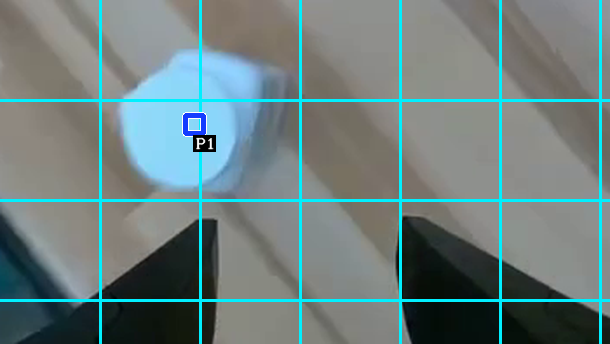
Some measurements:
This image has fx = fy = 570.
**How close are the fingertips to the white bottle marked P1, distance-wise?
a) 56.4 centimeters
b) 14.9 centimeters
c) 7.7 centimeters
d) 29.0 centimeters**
c) 7.7 centimeters

